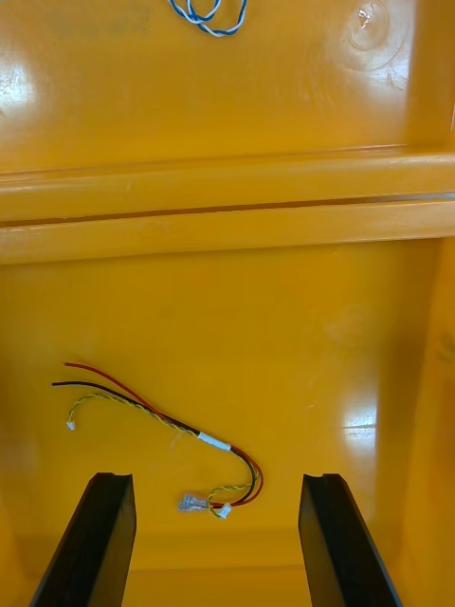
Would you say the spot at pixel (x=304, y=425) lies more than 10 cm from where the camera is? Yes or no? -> Yes.
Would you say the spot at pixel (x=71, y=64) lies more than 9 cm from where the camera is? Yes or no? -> Yes.
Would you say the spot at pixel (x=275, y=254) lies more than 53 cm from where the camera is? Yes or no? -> No.
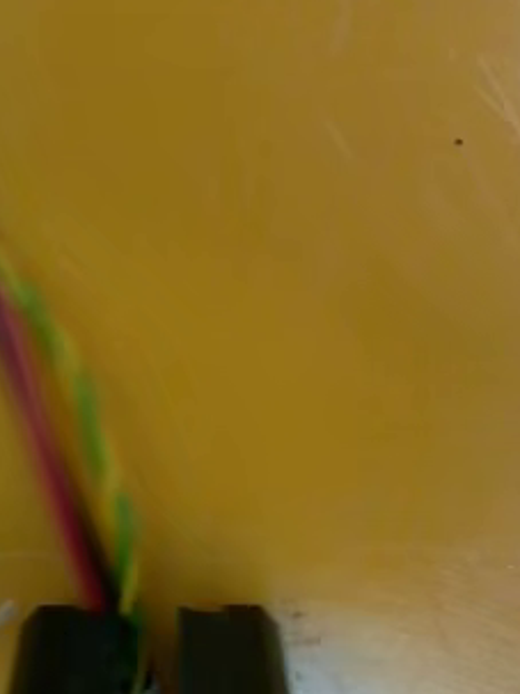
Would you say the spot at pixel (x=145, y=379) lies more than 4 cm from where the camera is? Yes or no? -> Yes.
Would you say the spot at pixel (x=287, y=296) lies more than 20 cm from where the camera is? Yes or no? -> No.
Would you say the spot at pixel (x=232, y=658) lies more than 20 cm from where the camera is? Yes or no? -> No.
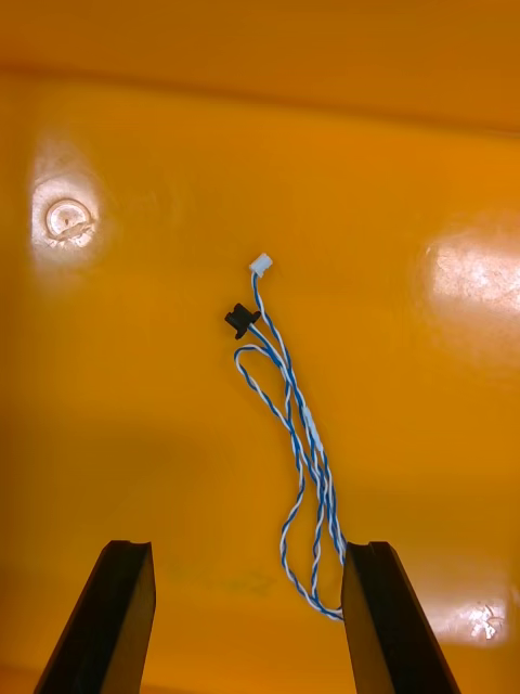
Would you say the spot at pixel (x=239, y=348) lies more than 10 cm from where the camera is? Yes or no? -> Yes.
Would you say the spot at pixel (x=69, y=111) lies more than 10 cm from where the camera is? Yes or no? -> Yes.
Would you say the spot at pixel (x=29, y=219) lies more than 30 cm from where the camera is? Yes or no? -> No.
